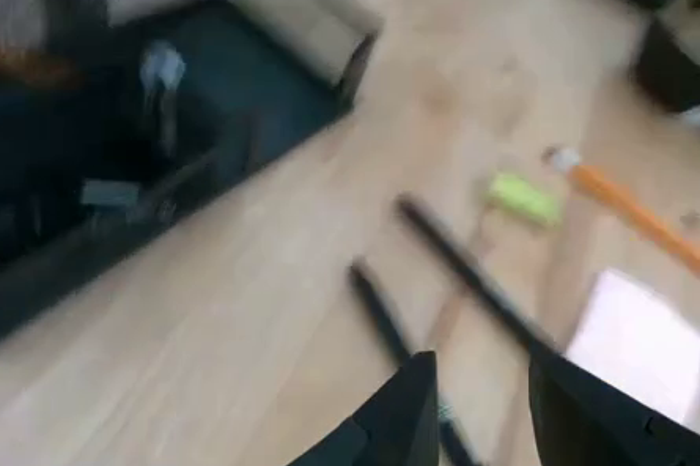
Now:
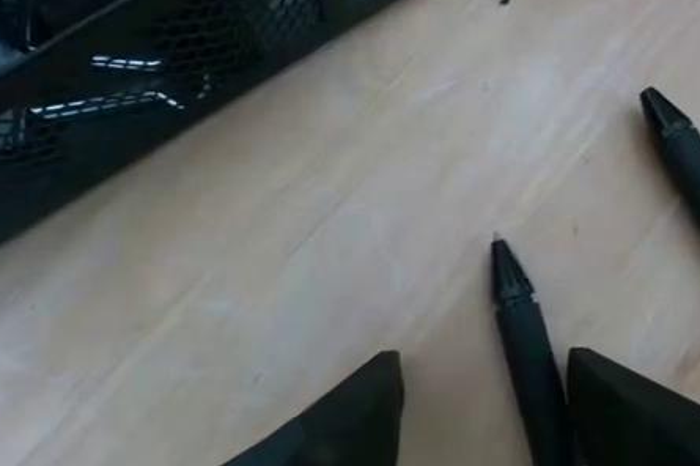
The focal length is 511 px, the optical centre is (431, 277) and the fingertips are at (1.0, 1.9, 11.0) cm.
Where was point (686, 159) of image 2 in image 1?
[427, 221]
